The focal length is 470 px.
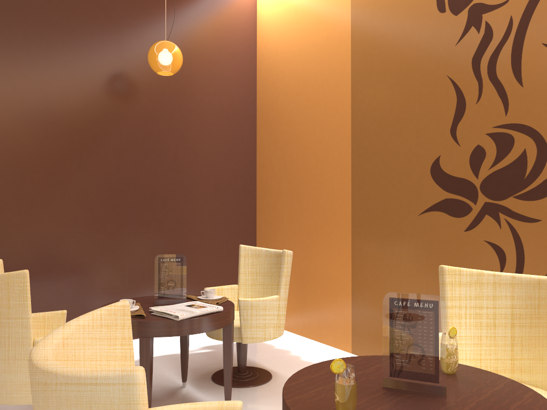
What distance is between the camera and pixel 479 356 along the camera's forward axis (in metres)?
2.42

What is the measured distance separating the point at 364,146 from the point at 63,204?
2.61 meters

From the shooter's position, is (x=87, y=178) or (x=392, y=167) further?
(x=87, y=178)

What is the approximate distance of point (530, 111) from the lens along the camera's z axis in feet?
9.18

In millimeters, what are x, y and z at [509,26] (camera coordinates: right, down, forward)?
(1450, -1096, 2906)

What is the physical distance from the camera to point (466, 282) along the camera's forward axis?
2.48m

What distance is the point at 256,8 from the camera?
5.33 meters

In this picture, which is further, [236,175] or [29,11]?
[236,175]

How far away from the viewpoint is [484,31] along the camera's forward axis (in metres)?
3.04

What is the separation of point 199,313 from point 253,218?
253 cm

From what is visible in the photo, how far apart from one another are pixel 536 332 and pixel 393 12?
8.38 feet

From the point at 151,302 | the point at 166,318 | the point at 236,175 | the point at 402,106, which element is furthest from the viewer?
the point at 236,175

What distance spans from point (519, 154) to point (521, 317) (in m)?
1.03

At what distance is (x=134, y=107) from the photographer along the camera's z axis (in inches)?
177

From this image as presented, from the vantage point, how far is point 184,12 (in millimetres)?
4827

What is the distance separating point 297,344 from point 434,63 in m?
2.86

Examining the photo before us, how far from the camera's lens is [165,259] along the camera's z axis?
317cm

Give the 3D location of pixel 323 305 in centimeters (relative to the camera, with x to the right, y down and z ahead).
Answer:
(46, 91, 432)

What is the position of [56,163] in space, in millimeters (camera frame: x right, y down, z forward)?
(-1858, -354, 4053)

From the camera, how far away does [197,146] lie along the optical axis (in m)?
4.89

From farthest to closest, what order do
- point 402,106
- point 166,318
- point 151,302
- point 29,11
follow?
point 29,11, point 402,106, point 151,302, point 166,318

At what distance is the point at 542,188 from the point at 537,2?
3.56 ft

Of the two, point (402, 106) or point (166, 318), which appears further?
point (402, 106)
